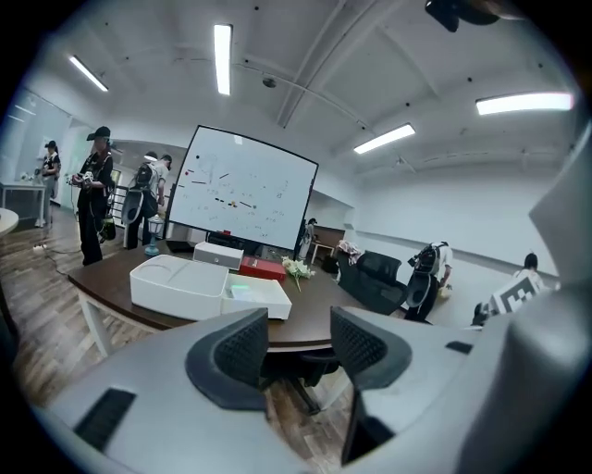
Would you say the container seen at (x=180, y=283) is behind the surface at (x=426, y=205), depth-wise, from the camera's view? No
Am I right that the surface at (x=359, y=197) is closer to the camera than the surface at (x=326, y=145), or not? No
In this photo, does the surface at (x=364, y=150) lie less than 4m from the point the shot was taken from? Yes
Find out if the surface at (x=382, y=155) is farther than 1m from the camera Yes
